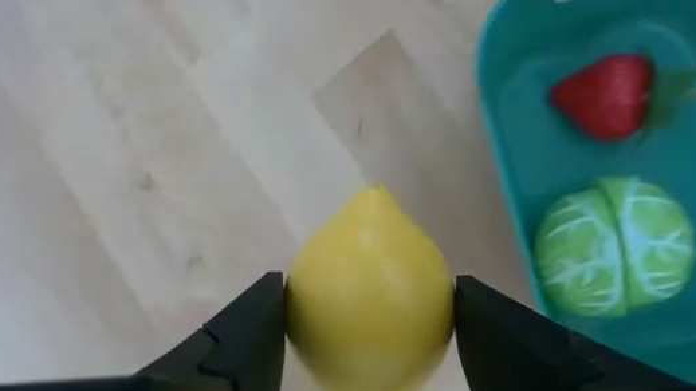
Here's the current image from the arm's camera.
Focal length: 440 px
Q1. how far in front of the tool tip is the teal tupperware at pixel (689, 20), along the approach
Reply in plain English.
A1. 8.3 cm or so.

Q2. The teal tupperware at pixel (689, 20) sideways from the fingers: how far? Reply in plain English.
A2. Something like 12.2 cm right.

Q3. does the gripper need to shift left to line up with the green ball at pixel (614, 237)
A3. no

Q4. How far is the fingertip position from the yellow lemon at pixel (370, 279)? Reply in plain English.
A4. The yellow lemon at pixel (370, 279) is 2.0 cm away.

Q5. Given the gripper's current pointing direction, how far ahead of the fingertips is the green ball at pixel (614, 237)? Reply in plain English.
A5. 3.7 cm from the fingertips.

Q6. To point directly at the teal tupperware at pixel (689, 20), which way does the arm need to shift in the wrist camera view, upward or downward? Reply in plain English.
A6. Up.

Q7. wrist cam: the green ball at pixel (614, 237) above or below the jaws' center line, how far
Reply in plain English.
A7. About 0.2 cm up.

